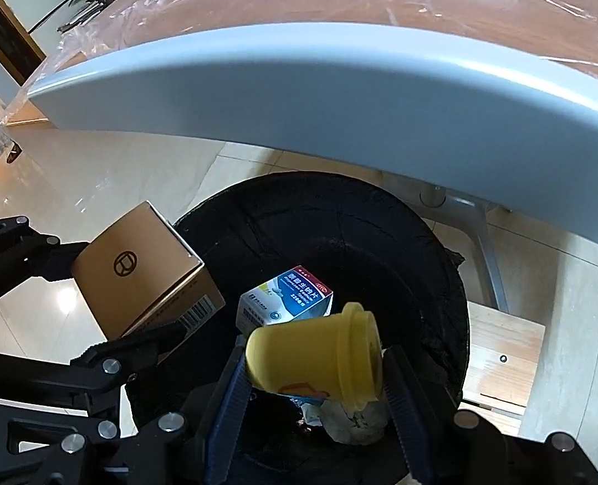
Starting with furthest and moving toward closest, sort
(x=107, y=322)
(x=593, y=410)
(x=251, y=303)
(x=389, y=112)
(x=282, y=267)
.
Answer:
(x=593, y=410) → (x=282, y=267) → (x=251, y=303) → (x=107, y=322) → (x=389, y=112)

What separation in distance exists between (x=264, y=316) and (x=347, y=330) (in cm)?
18.9

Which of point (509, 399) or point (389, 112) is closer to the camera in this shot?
point (389, 112)

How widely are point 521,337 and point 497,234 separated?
573 millimetres

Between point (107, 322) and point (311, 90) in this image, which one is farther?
point (107, 322)

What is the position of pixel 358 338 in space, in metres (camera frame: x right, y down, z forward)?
(0.017, 0.028, 0.096)

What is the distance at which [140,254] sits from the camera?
148mm

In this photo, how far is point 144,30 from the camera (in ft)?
0.536

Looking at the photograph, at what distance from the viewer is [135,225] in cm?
15.8

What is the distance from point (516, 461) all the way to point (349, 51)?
96 mm

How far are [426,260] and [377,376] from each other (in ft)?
0.416

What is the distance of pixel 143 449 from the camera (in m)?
0.061

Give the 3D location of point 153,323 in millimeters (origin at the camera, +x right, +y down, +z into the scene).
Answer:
(-65, 34, 139)

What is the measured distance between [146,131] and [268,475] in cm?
23.5

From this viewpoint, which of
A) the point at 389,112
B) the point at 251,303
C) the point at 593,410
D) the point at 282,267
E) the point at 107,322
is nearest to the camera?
the point at 389,112

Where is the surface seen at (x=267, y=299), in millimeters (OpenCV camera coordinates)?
(-27, 48, 288)

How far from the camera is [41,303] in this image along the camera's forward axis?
122.8cm

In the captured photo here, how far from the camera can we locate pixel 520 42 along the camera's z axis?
77mm

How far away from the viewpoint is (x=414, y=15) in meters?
0.094

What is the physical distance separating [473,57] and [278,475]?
0.870ft

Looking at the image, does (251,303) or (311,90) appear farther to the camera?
(251,303)

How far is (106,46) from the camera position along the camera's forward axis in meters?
0.168

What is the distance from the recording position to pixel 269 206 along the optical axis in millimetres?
267
